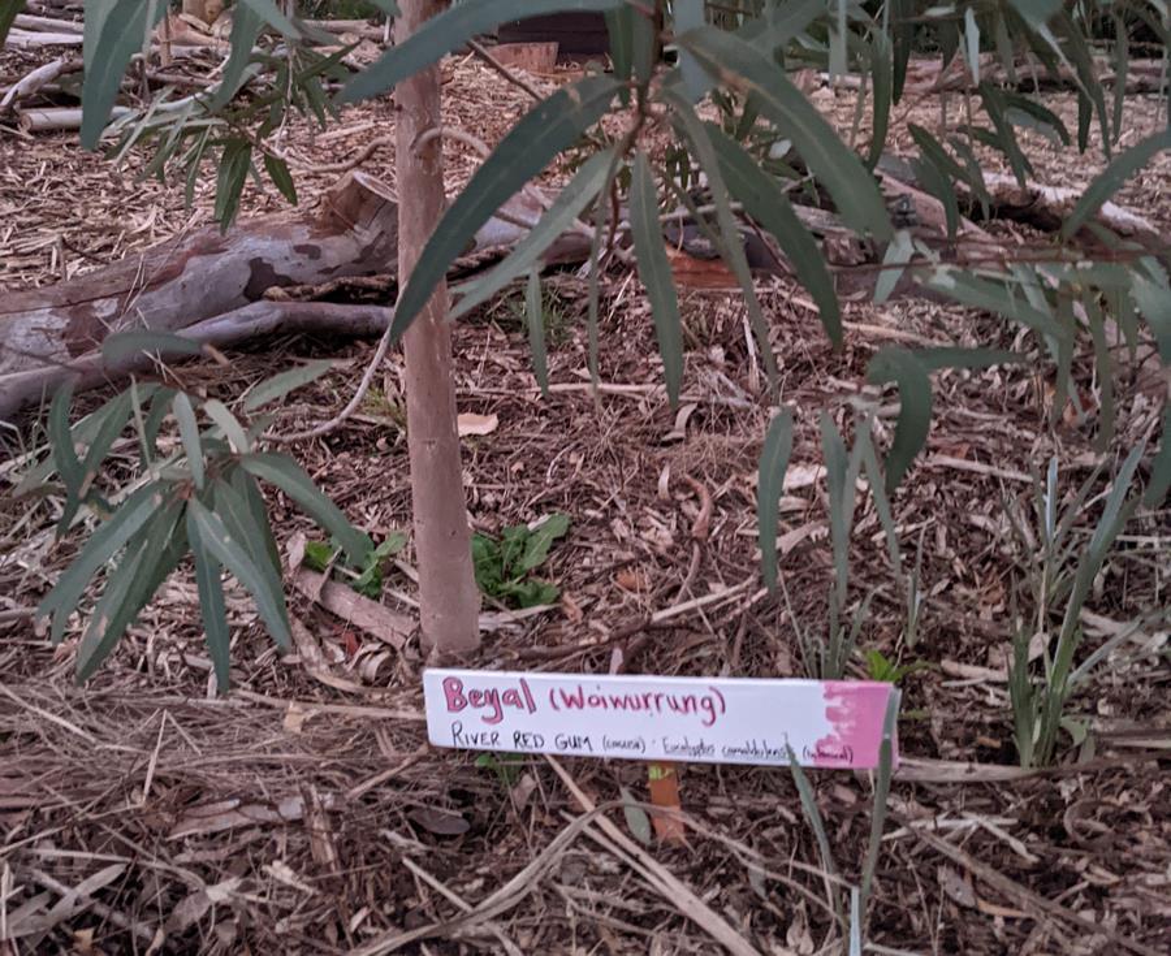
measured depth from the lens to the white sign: 124 centimetres
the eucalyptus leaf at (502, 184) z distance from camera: 82 centimetres
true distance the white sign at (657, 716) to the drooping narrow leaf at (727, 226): 51 centimetres
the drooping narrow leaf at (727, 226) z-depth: 82 centimetres
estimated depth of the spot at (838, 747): 124 centimetres
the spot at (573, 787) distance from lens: 130 centimetres
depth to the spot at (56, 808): 129 centimetres
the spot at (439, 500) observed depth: 131 centimetres
